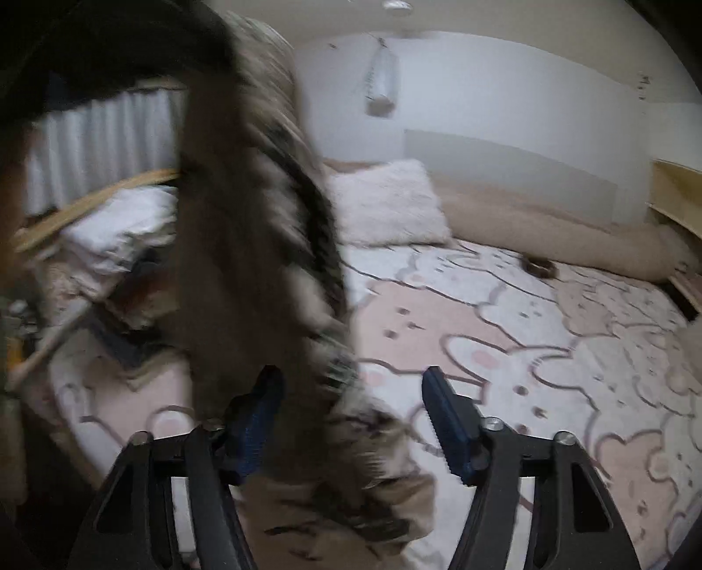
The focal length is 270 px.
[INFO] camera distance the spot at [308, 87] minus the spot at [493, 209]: 19.1 cm
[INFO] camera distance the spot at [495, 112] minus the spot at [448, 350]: 40.2 cm
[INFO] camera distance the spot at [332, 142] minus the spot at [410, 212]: 37.6 cm
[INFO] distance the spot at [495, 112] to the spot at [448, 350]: 114.3 cm
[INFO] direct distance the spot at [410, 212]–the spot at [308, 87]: 98.0 cm
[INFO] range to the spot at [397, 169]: 92.0 cm
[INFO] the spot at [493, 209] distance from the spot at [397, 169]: 40.5 cm
